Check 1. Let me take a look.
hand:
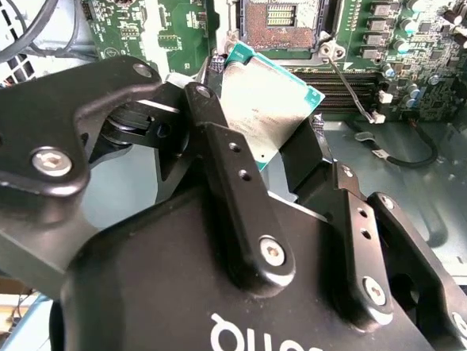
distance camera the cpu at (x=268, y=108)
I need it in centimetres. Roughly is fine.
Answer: 15
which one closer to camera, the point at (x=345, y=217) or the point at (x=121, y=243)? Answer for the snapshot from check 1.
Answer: point at (x=121, y=243)
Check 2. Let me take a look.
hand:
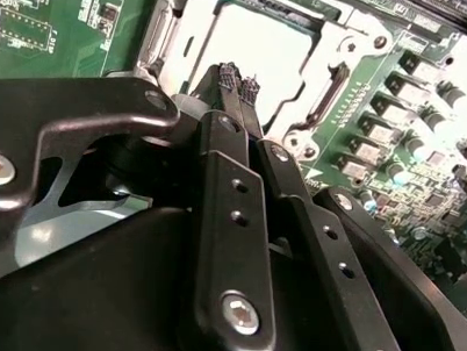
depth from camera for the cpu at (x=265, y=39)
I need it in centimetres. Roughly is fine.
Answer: 18
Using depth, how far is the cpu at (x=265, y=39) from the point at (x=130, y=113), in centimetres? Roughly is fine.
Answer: 9
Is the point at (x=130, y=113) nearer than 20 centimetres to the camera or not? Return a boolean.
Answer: true
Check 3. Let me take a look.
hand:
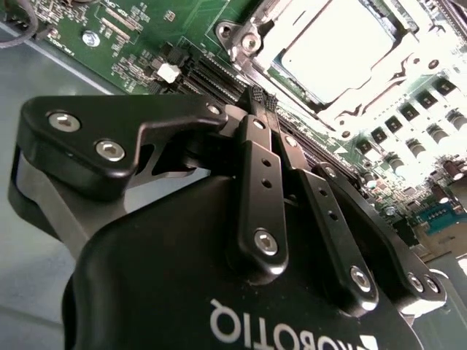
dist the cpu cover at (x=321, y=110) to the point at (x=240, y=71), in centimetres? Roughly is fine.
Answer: 5
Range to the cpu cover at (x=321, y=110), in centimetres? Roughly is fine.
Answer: 16
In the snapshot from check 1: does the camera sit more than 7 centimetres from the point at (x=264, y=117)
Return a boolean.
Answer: true
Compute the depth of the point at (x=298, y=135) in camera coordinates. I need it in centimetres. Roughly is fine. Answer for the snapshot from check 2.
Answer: 21
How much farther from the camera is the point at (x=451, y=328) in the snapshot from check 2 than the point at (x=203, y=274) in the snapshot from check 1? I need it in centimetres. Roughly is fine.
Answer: 4
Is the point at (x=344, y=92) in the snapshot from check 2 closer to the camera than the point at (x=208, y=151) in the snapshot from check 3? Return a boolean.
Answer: false
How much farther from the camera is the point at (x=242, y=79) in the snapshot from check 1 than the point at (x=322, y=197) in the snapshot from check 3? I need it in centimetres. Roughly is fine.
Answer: 4
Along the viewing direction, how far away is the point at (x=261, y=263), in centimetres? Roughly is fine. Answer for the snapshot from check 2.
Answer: 8
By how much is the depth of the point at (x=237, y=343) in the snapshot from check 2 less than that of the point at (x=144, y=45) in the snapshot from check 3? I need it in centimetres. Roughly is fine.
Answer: 8
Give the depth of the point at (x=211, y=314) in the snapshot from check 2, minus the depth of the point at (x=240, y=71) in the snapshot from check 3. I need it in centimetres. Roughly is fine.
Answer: -9
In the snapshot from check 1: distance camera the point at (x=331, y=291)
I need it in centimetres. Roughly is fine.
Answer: 8
